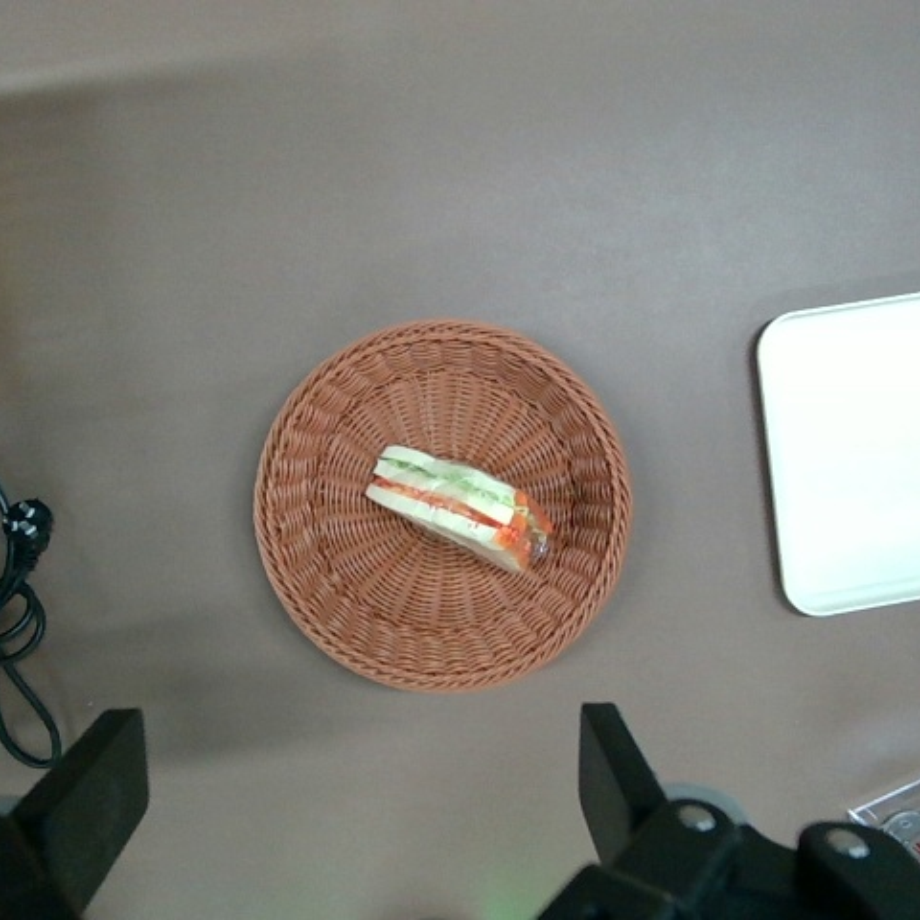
the basket seen at <317, 575> how wide
Report lengths in centimetres. Round it.

29

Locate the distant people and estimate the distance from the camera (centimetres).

not in this picture

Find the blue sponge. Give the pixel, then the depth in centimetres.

can't see any blue sponge

